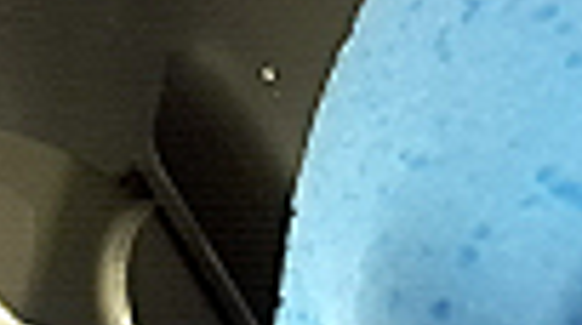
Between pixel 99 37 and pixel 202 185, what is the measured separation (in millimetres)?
135

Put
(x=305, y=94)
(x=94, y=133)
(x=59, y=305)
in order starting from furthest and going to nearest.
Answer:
1. (x=94, y=133)
2. (x=305, y=94)
3. (x=59, y=305)

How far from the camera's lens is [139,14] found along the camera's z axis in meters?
0.28

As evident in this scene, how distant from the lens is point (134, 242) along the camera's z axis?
0.656ft

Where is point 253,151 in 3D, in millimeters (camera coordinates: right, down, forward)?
(-16, -5, 235)

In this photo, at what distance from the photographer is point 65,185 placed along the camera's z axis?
195 mm

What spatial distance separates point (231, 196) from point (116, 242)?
52 mm

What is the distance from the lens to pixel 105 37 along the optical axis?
302mm

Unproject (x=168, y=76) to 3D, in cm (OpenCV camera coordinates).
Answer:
(-5.5, -3.8, 23.9)

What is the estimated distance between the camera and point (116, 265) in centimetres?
19.0

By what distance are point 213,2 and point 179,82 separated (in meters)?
0.04

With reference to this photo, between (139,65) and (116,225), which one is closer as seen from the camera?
(116,225)

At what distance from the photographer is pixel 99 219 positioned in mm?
197

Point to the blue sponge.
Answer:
(573,191)

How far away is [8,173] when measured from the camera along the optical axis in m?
0.18

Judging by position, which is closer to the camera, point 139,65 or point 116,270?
point 116,270

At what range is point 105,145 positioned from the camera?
1.041 ft

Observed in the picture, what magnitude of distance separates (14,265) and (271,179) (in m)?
0.11
